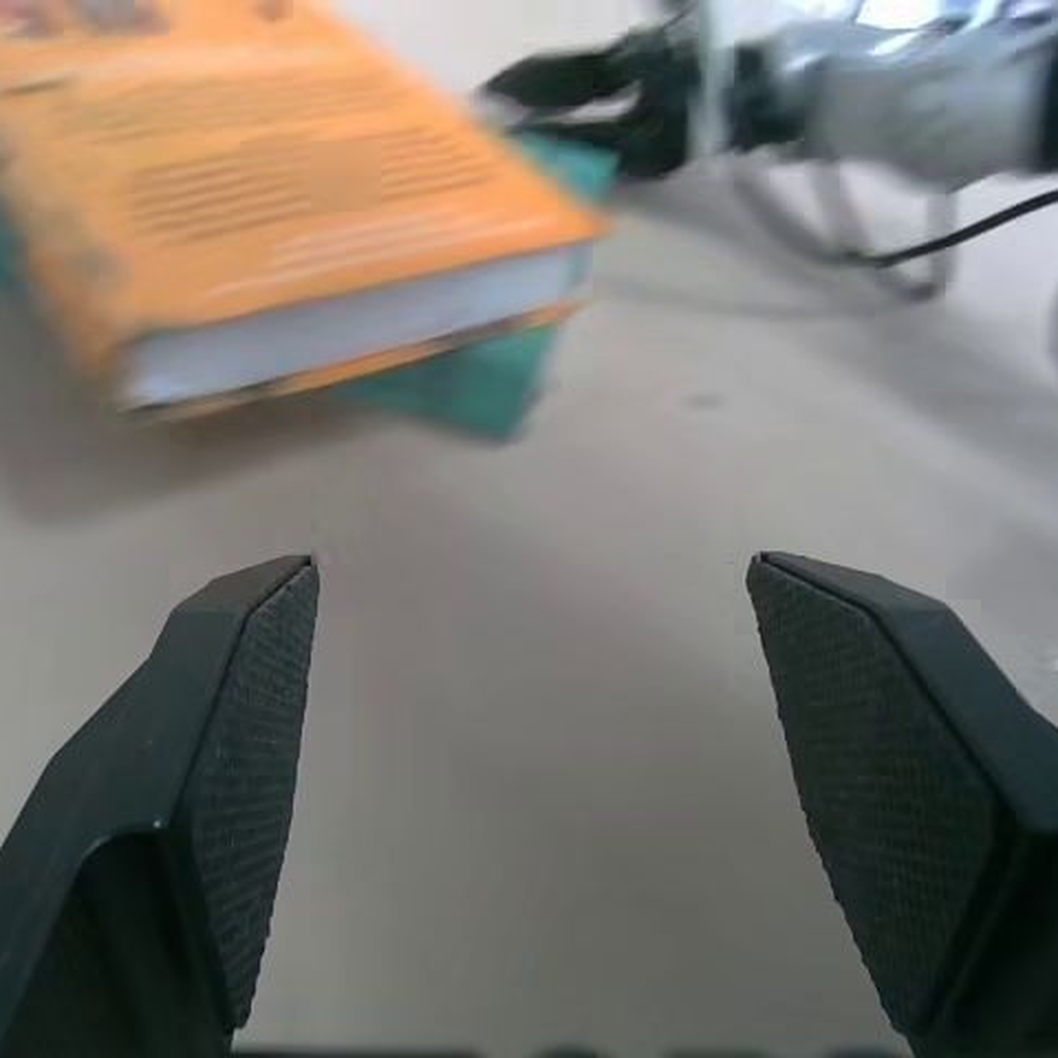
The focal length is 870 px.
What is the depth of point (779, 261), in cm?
38.6
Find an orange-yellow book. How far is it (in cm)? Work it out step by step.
Position in the image: (247, 203)
Edges: (3, 204), (578, 204)
Size in the image = 578 − 3 = 575 px
Real size ≈ 16.8 cm
Distance from the camera = focal length × real size ÷ size in the image = 870 × 16.8 ÷ 575 = 25.4 cm
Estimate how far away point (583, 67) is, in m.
0.411
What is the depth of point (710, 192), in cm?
41.9
